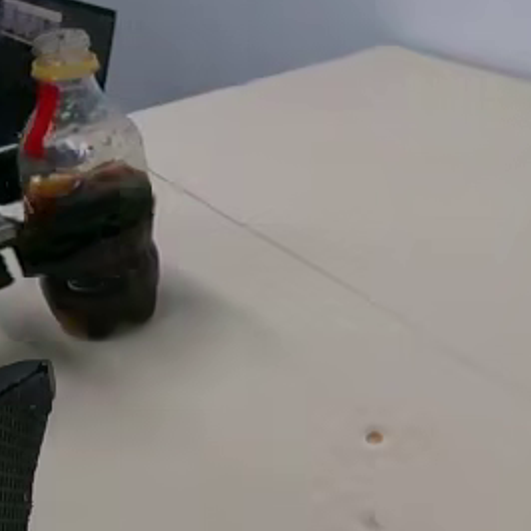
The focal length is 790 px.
Report x, y, z in meters for the red strip, relative to the camera, with axes x forward, y right, z down.
(0.357, -0.089, -0.101)
What is the 3D position of the bottle relative to the camera, given as x, y, z in meters with axes x forward, y right, z down?
(0.368, -0.073, -0.036)
